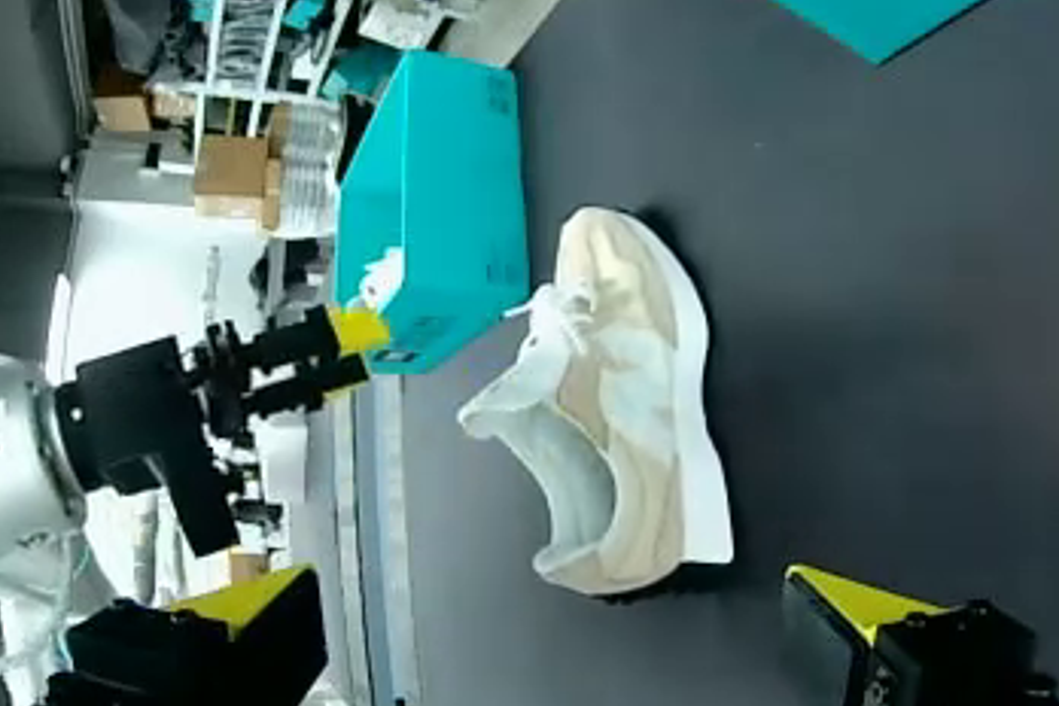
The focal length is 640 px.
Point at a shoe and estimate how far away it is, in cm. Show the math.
Pixel: (594, 403)
Edges: (460, 419), (702, 391)
Size in pixels = √((702 − 460)² + (419 − 391)²) = 244 px
Real size ≈ 15.8 cm
Depth = focal length × real size / size in pixels = 640 × 15.8 / 244 = 41.4 cm
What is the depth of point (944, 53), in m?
0.269
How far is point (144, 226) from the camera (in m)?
4.414
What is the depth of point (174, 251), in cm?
448.5
